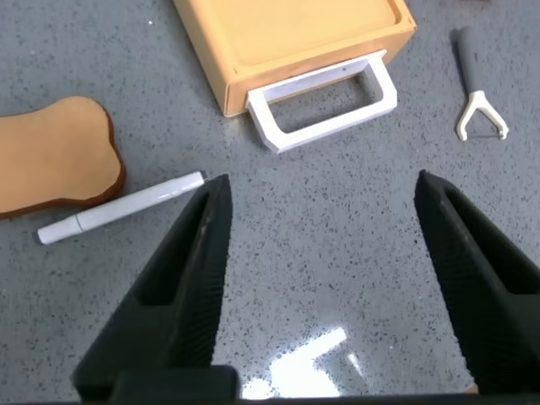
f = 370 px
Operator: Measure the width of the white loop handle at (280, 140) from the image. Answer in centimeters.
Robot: 6.0
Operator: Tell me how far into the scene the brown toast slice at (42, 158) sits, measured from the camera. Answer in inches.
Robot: 11.9
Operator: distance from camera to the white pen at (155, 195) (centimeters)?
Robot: 32.5
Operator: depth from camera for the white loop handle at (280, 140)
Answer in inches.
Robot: 13.0
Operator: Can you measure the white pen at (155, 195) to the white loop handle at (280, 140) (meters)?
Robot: 0.123
